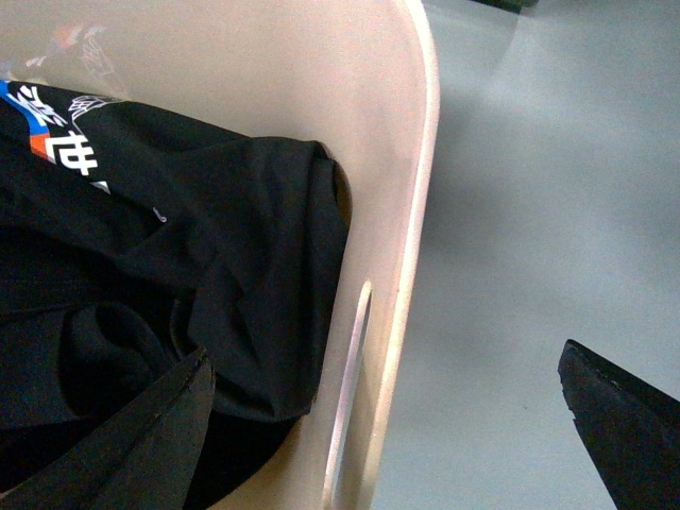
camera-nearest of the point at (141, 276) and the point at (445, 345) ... the point at (141, 276)
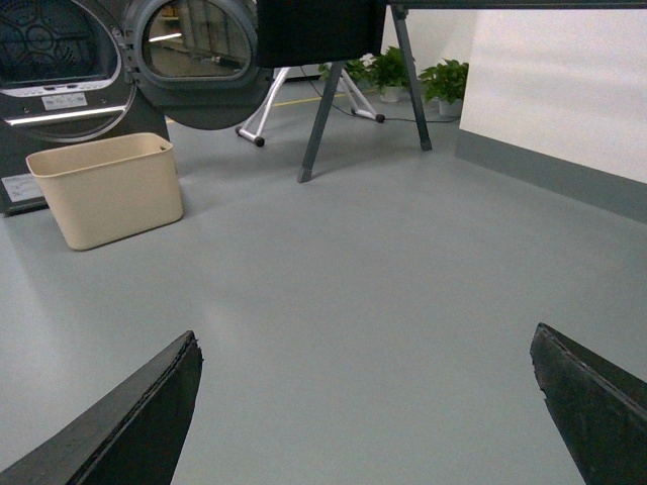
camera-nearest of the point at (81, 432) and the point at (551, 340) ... the point at (81, 432)
